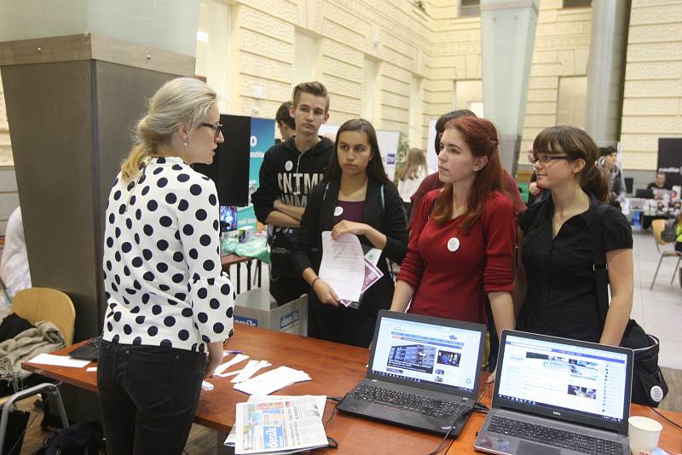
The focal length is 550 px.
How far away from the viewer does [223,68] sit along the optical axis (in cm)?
788

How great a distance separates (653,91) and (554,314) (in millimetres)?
11450

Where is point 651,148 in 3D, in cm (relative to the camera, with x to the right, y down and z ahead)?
(641, -163, 1142)

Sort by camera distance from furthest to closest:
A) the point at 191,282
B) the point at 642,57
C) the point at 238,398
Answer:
the point at 642,57, the point at 238,398, the point at 191,282

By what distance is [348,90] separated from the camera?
11.1m

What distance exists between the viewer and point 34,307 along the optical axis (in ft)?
8.82

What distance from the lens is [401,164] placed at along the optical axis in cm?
1177

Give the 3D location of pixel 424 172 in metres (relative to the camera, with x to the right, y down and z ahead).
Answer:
(1.09, -0.72, 7.20)

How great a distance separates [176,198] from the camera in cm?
137

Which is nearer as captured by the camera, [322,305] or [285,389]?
[285,389]

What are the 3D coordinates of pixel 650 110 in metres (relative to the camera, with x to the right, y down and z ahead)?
(6.35, -2.41, 11.38)

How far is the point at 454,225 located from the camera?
1879mm

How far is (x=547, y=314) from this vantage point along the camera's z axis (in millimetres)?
1826

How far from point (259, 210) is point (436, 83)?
1351 cm

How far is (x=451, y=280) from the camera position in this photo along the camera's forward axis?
6.24 ft

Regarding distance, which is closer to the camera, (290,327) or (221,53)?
(290,327)

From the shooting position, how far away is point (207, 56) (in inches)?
304

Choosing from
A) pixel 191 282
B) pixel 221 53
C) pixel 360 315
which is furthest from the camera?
pixel 221 53

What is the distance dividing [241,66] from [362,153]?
6.13m

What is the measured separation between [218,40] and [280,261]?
598 centimetres

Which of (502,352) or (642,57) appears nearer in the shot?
(502,352)

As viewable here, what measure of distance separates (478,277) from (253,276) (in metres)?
4.40

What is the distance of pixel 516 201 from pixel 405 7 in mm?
12106
